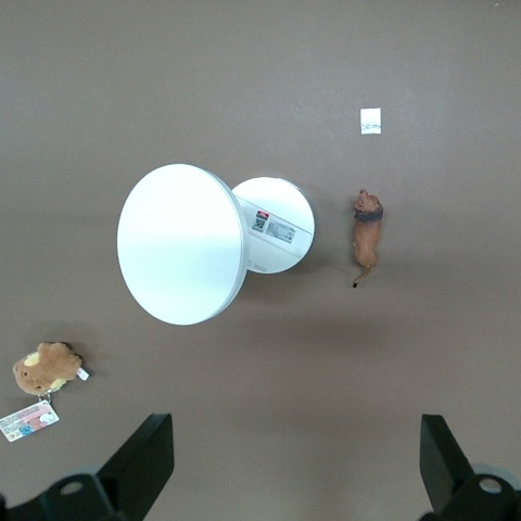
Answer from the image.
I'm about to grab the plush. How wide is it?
Approximately 5.5cm.
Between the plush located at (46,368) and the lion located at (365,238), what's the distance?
Approximately 45.6cm.
